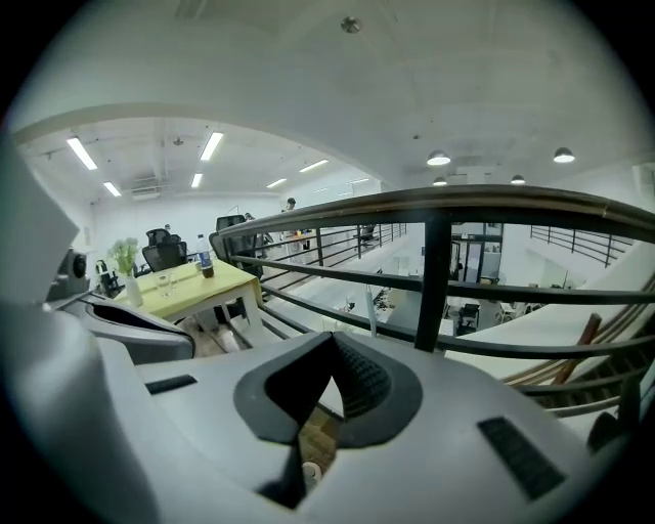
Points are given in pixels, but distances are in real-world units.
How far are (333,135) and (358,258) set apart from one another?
241.0cm

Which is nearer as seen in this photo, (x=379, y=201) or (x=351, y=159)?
(x=379, y=201)

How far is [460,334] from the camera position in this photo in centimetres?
332.7

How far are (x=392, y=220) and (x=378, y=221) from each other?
3.9 centimetres

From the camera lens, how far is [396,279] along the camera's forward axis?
0.41m

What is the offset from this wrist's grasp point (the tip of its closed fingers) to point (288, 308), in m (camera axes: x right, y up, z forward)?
(-0.475, -0.525, 1.565)

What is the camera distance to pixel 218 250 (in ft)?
4.65

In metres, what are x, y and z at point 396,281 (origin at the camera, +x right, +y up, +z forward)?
(0.182, -0.067, 0.406)

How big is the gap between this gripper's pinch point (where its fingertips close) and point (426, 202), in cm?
33.9

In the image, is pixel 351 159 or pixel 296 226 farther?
pixel 351 159

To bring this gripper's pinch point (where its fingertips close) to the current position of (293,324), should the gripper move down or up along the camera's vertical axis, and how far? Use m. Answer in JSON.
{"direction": "down", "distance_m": 0.328}

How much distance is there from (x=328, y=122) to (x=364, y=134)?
97.5 centimetres

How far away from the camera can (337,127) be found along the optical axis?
2028 millimetres

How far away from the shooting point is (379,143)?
286.2 cm

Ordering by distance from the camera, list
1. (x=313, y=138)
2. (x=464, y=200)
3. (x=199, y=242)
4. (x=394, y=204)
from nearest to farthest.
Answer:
(x=464, y=200) < (x=394, y=204) < (x=199, y=242) < (x=313, y=138)

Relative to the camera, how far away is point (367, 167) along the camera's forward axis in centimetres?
317.2

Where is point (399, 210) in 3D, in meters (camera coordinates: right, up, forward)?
(0.164, 0.113, 0.343)

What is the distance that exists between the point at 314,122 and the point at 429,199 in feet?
7.63

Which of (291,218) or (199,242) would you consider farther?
(199,242)

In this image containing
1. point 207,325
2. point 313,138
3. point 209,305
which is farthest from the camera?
point 313,138

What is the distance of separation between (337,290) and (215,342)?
172.8cm

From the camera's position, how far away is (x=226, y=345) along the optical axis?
3.946 ft

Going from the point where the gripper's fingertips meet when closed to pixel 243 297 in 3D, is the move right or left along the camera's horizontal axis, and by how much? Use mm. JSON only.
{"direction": "left", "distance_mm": 413}

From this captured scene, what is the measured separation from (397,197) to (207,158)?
4.39 metres

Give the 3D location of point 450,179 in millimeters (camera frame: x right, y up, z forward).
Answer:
(4110, 2673, 4186)

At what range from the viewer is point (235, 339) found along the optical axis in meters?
1.29

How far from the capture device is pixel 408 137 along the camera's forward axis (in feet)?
9.59
